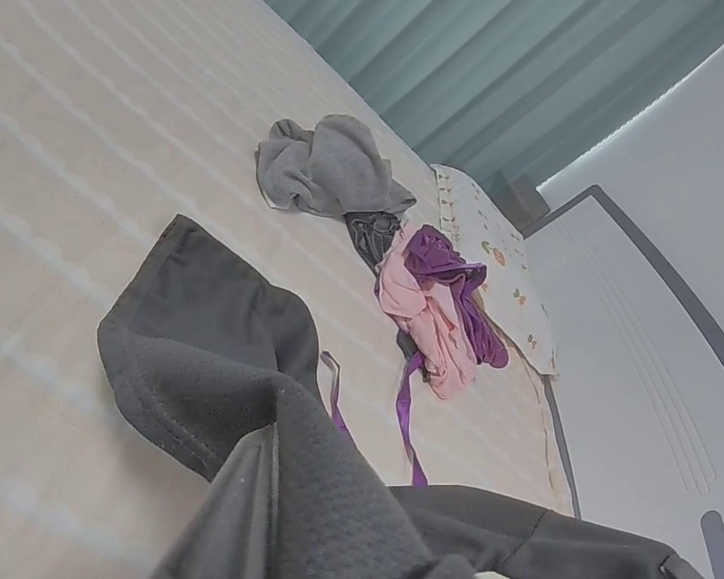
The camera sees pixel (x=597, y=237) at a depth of 1252 mm.
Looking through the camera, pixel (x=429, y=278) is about 608 mm away.
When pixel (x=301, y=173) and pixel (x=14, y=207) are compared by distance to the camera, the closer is pixel (x=14, y=207).
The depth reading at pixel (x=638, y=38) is 1331 mm.
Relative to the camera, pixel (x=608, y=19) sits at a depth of 1301 mm.
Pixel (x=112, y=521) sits 203 mm from the camera.
